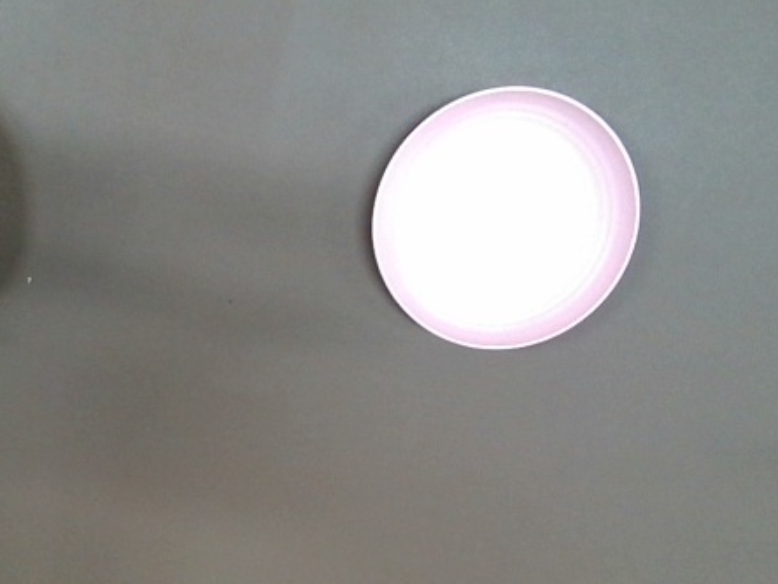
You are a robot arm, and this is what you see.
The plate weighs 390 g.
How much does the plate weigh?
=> 390 g
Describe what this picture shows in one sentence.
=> A round pink plate with a brightly lit, white-looking centre sits on a plain grey surface, with a dark blurry shape at the left edge.
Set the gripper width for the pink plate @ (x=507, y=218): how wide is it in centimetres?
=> 19.6 cm.
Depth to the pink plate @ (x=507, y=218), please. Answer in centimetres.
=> 51.9 cm.
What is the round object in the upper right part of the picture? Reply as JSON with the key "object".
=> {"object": "plate"}
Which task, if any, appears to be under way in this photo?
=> No clear task visible
